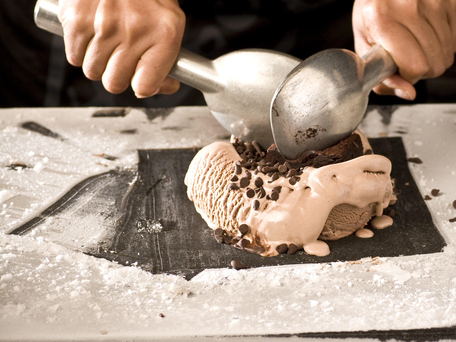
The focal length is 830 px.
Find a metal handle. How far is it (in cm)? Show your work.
Location: (179, 70)
Edge pixels: (36, 5), (224, 83)
Size in pixels = sqrt((224 - 36)^2 + (83 - 5)^2) = 204 px
Physical size ≈ 15.8 cm
Distance = focal length * physical size / size in pixels = 830 * 15.8 / 204 = 64.3 cm
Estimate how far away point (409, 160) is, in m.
0.74
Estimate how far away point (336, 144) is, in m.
0.65
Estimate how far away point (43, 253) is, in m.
0.61
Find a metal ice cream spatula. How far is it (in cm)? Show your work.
Location: (214, 78)
Edge pixels: (36, 6), (270, 101)
Size in pixels = sqrt((270 - 36)^2 + (101 - 6)^2) = 253 px
Physical size ≈ 19.6 cm
Distance = focal length * physical size / size in pixels = 830 * 19.6 / 253 = 64.3 cm
